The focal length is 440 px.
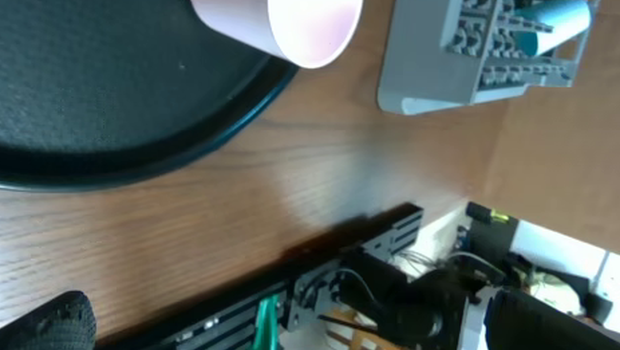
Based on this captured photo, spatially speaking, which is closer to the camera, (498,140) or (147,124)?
(147,124)

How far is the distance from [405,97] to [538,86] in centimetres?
51.7

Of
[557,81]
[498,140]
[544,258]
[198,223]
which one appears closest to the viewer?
[198,223]

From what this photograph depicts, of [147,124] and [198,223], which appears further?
[198,223]

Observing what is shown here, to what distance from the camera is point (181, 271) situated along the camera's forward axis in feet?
1.117

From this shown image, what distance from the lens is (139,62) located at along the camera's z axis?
248 millimetres

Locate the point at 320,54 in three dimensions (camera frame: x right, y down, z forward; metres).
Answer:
(0.006, -0.068, 0.243)

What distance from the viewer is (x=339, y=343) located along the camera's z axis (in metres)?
2.510

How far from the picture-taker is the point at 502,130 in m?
0.901

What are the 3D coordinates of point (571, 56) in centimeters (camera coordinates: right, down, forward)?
(46.0, -20.9, 77.6)

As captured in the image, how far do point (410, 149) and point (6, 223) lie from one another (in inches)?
18.79

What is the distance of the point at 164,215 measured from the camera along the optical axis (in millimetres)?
308

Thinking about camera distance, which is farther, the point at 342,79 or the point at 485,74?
the point at 485,74

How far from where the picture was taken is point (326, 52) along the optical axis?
0.245m

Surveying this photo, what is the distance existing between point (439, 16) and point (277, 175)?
0.218 m

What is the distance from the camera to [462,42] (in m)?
0.418

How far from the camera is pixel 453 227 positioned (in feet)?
11.615

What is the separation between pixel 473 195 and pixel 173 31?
2.584ft

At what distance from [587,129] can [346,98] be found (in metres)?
0.600

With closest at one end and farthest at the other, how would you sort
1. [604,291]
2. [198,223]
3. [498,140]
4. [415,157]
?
[198,223] → [415,157] → [498,140] → [604,291]

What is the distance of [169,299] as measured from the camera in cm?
34.1

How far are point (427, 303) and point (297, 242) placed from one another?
5.54 inches

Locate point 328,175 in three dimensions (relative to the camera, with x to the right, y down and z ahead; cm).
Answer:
(1.9, 0.0, 45.9)
